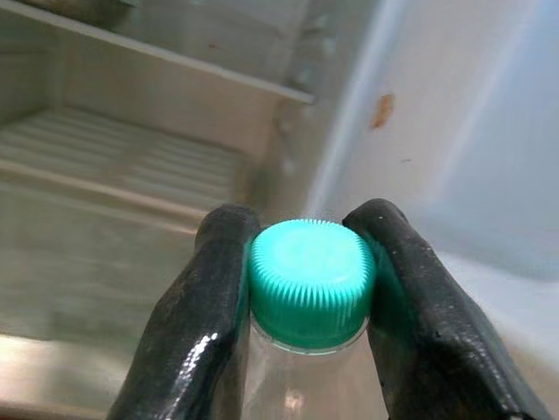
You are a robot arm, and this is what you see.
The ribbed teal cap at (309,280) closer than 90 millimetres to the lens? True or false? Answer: true
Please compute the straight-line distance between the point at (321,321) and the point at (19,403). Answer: ~473 millimetres
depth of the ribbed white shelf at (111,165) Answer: ~400 millimetres
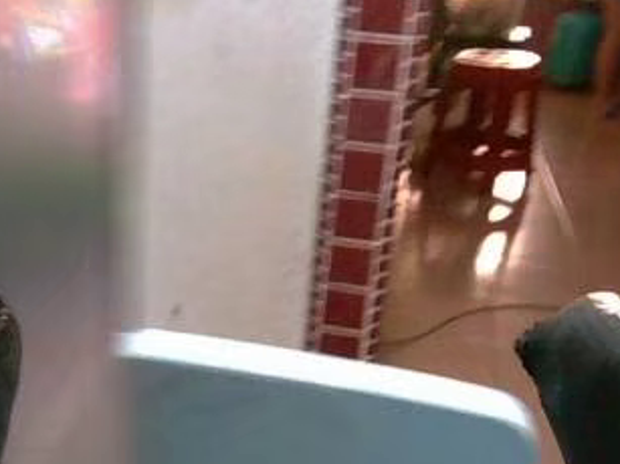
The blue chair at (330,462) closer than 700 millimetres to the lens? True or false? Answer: true
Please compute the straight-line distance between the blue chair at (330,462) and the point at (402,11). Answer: ~435 millimetres
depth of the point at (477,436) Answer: ~510 millimetres
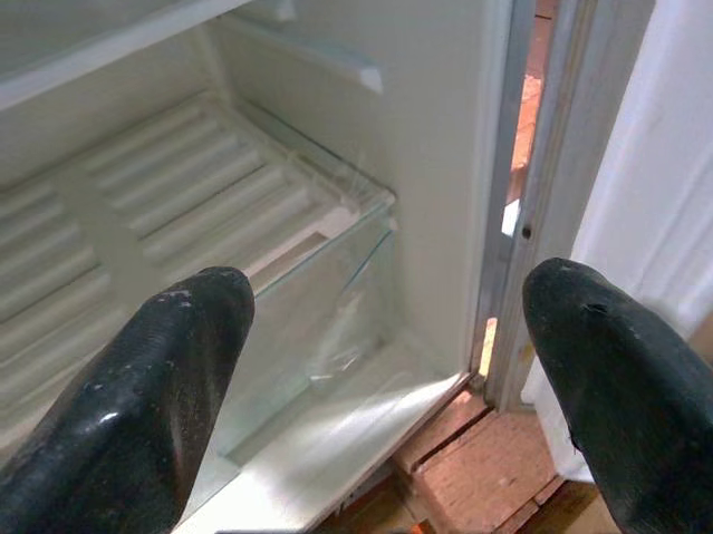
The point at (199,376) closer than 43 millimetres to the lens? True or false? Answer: false
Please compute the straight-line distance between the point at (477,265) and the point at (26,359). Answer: ~325 millimetres
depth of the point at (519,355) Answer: ~406 millimetres
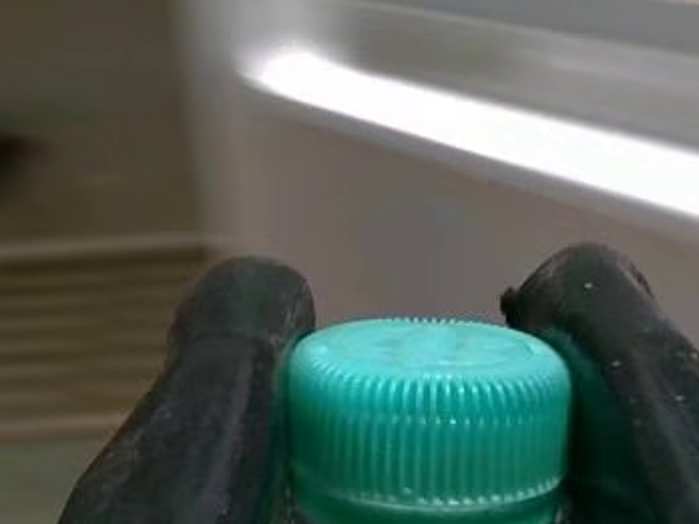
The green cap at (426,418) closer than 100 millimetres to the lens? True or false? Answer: true
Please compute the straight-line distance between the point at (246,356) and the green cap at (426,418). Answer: ~17 millimetres
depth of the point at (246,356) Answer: ~73 millimetres
